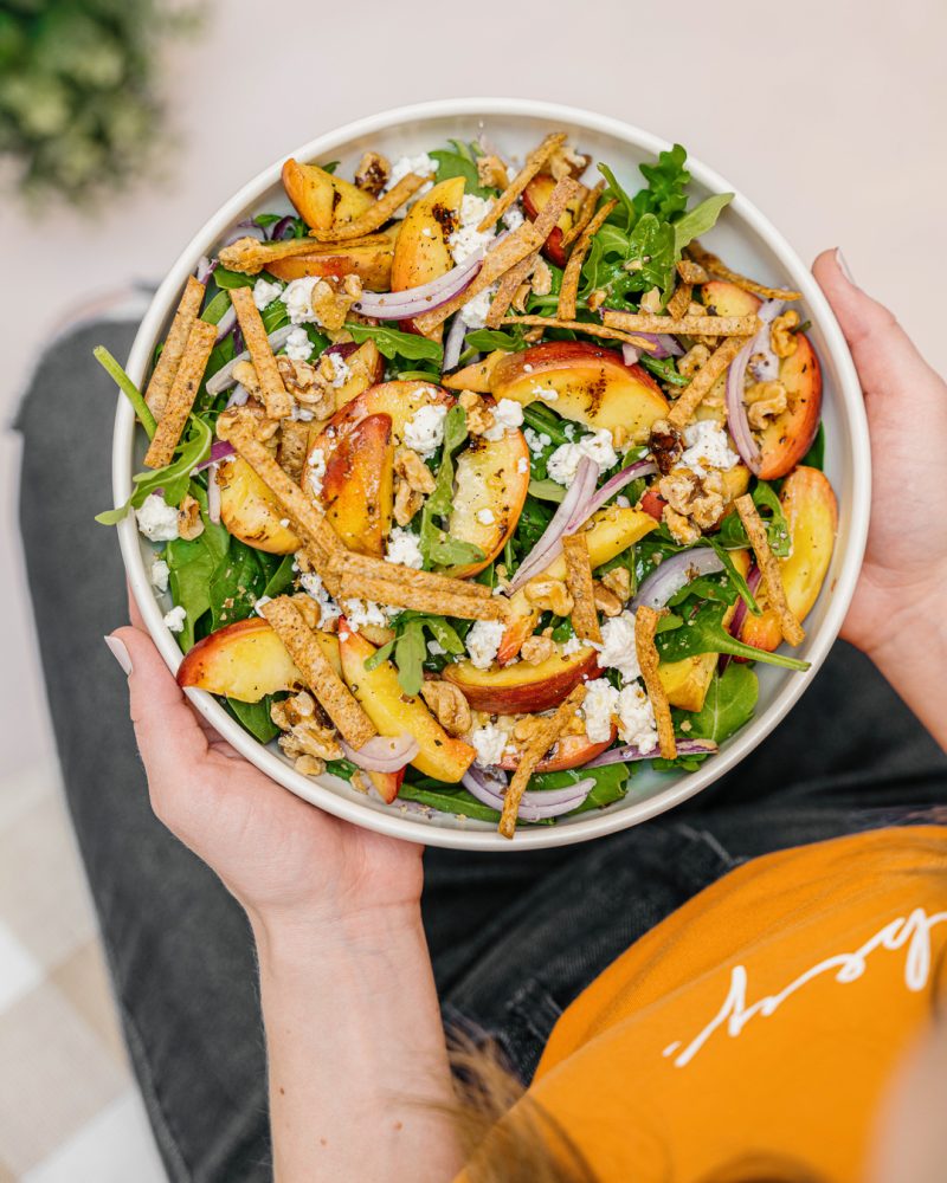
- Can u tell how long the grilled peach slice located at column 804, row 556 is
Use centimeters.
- 6.7cm
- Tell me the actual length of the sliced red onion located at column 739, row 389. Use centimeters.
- 5.8cm
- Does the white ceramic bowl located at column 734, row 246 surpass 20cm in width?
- yes
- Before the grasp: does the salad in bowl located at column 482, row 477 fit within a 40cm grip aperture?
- yes
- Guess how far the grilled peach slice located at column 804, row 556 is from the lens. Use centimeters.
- 49.9cm
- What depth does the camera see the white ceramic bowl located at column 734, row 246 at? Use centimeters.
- 50.9cm
